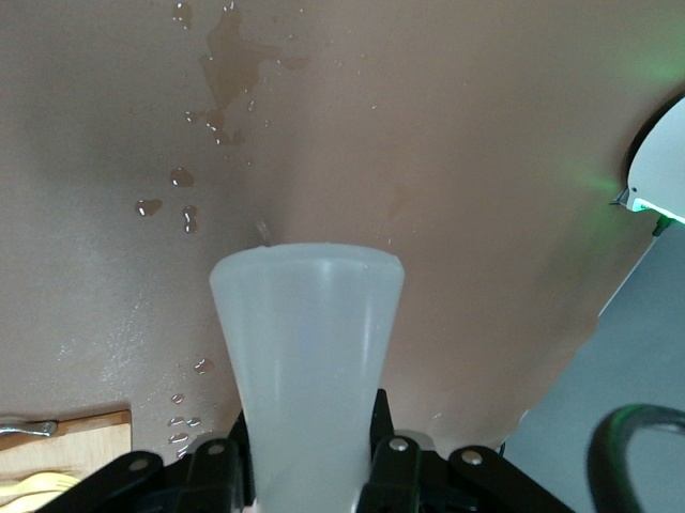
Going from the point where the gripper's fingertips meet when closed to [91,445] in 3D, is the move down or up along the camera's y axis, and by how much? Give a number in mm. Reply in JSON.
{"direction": "down", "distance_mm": 124}

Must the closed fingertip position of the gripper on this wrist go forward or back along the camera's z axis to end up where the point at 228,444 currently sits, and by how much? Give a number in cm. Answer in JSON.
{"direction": "back", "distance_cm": 4.5}

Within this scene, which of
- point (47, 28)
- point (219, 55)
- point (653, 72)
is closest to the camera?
point (47, 28)

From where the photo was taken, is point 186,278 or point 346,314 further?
point 186,278

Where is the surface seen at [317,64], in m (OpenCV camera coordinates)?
(-0.020, -0.139, 0.297)

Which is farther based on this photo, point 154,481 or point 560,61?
point 560,61

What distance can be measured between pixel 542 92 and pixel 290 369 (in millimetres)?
403

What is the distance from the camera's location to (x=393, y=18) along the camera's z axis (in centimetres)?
30.0

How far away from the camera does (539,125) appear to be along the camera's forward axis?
42.8 centimetres

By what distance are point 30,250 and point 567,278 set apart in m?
0.685

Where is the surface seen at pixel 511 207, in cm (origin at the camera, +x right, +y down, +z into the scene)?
(19.6, -6.0, 48.8)

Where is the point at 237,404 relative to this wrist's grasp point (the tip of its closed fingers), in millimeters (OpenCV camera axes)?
(-117, 114, 326)

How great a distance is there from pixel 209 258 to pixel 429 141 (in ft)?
0.732

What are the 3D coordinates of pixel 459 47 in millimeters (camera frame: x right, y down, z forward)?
(94, -172, 336)

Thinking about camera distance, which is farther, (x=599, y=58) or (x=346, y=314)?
(x=599, y=58)

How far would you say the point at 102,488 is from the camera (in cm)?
9.8

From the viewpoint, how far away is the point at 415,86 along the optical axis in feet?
1.116

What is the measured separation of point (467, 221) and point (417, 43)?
0.697ft

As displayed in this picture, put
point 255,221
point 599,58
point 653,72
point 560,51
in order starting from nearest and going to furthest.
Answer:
point 255,221
point 560,51
point 599,58
point 653,72

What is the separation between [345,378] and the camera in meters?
0.116

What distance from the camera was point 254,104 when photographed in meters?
0.294

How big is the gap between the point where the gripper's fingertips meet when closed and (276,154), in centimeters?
21.8

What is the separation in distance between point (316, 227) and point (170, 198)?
0.129m

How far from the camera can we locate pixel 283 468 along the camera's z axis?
0.115 metres

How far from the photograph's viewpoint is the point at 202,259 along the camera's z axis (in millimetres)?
352

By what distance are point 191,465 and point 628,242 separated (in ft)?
2.490

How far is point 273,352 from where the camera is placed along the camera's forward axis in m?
0.118
